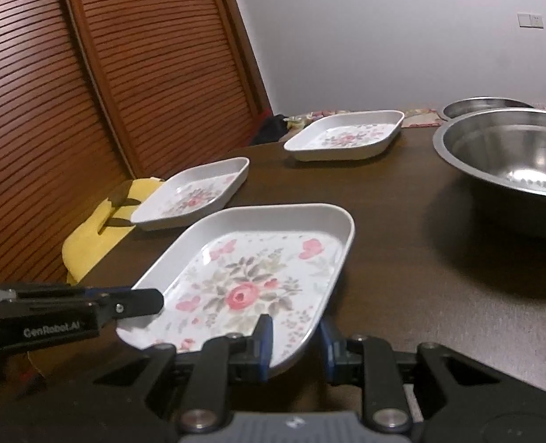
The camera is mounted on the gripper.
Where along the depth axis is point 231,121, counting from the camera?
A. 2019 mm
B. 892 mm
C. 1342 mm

C

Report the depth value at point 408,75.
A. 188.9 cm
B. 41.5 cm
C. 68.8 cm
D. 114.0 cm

A

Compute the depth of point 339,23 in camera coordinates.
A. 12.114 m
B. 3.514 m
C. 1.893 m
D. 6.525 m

C

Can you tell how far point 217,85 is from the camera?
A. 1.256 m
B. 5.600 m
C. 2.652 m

A

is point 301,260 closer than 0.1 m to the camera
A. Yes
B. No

B

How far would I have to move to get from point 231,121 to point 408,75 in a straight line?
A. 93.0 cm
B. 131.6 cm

B

